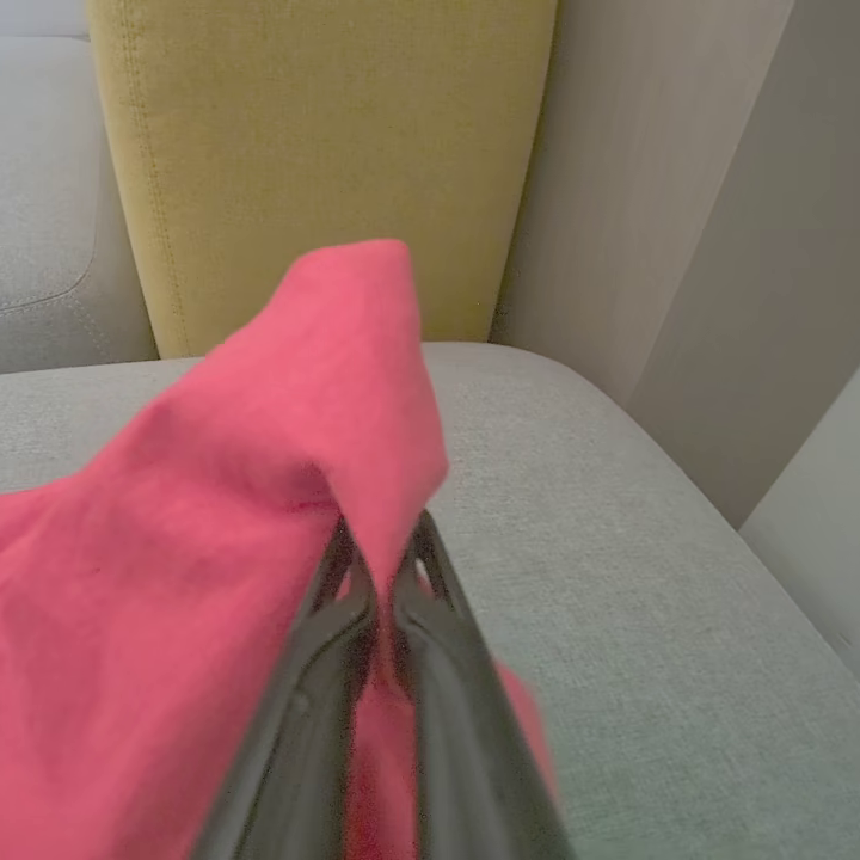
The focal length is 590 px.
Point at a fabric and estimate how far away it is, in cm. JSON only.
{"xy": [321, 123], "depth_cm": 37.7}
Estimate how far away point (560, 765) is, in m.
0.195
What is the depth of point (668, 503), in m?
0.302
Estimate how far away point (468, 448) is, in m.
0.311
